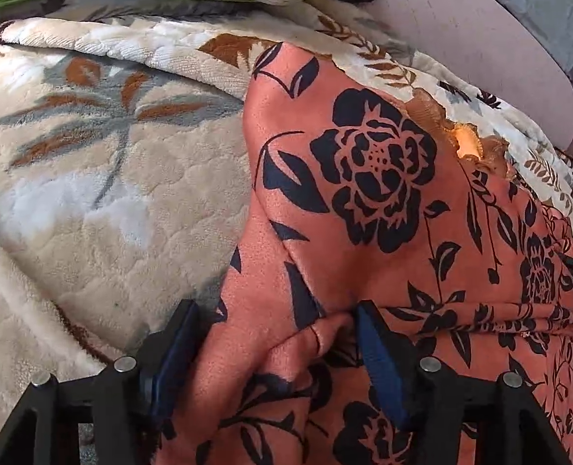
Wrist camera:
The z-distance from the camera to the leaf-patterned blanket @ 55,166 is 12.2 cm.
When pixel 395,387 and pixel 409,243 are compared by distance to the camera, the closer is pixel 395,387.
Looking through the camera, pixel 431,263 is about 13.9 cm away.
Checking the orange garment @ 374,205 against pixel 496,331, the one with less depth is the orange garment @ 374,205.
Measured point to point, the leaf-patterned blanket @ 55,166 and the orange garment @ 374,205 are 16.0 cm apart.
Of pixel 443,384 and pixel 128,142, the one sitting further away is pixel 128,142.
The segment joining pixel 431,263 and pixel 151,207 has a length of 14.0 cm.
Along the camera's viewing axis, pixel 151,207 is 13.4 cm out.
